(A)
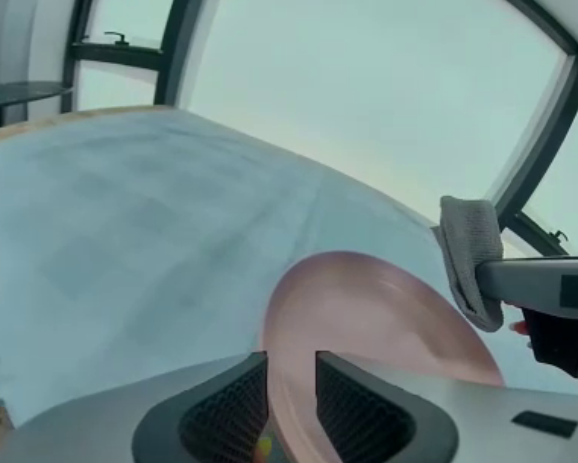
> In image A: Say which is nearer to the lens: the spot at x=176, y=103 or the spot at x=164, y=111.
the spot at x=164, y=111
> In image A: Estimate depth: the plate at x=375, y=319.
8.5 inches
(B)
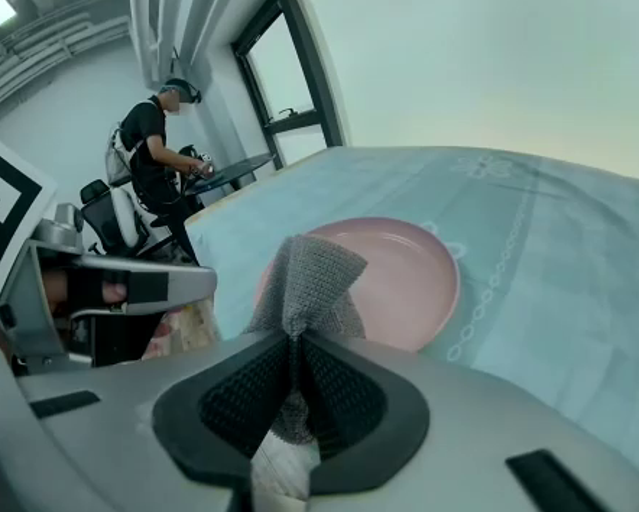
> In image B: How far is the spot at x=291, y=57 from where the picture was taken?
45.4 inches
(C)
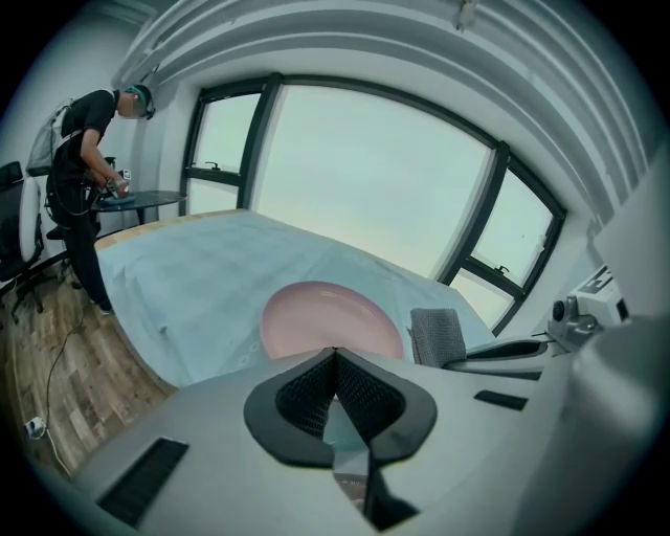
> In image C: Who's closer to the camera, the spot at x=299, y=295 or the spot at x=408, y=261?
the spot at x=299, y=295
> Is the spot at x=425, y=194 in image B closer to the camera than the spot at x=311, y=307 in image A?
no
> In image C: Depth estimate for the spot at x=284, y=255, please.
19.0 inches
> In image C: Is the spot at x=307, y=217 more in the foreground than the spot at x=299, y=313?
no
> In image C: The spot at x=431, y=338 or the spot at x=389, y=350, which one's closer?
the spot at x=431, y=338
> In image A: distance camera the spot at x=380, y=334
7.9 inches
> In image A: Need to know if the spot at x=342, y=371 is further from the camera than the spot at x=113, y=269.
no
